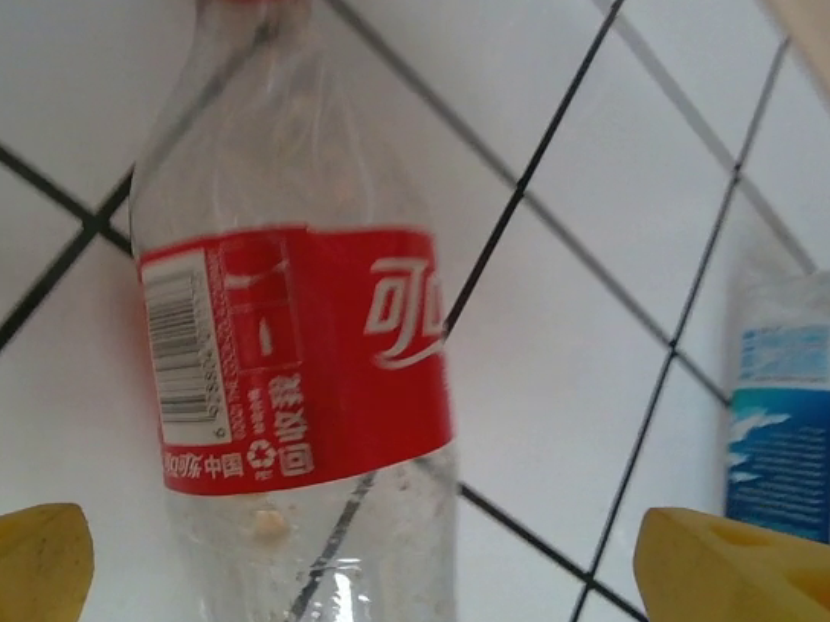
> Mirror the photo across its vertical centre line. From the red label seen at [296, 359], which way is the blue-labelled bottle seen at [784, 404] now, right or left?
left
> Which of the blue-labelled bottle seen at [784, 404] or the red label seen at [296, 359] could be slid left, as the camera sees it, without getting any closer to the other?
the red label
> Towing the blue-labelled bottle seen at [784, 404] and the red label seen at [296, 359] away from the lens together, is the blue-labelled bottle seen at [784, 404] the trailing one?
no
